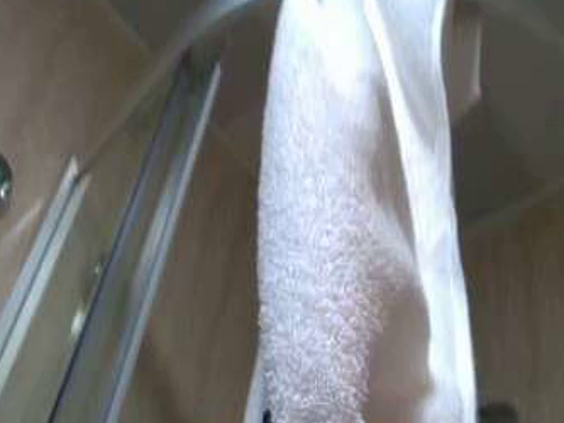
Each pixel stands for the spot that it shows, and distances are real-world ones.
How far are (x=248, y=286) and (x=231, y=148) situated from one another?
281mm

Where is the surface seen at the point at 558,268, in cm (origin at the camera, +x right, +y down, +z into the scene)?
(61.1, 9.5, 121.1)

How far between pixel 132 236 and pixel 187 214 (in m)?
0.609

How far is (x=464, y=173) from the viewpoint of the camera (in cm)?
132.6

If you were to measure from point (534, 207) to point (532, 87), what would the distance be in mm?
258

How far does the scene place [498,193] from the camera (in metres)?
1.347

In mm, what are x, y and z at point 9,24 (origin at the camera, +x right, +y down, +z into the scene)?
(-546, -280, 1107)

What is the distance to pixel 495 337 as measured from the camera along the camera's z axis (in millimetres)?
1245

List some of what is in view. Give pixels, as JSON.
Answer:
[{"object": "white towel", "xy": [349, 254]}]

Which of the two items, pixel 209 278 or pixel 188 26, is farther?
pixel 209 278

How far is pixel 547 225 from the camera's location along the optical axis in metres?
1.278

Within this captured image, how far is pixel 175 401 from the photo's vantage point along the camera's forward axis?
1.112 m

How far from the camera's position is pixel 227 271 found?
132.4cm

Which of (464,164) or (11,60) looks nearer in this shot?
(11,60)

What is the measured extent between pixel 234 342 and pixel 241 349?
22mm

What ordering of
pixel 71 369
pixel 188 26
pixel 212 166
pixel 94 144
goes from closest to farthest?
pixel 71 369 → pixel 188 26 → pixel 94 144 → pixel 212 166

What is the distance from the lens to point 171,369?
3.707 ft

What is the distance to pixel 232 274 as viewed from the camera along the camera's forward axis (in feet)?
4.358
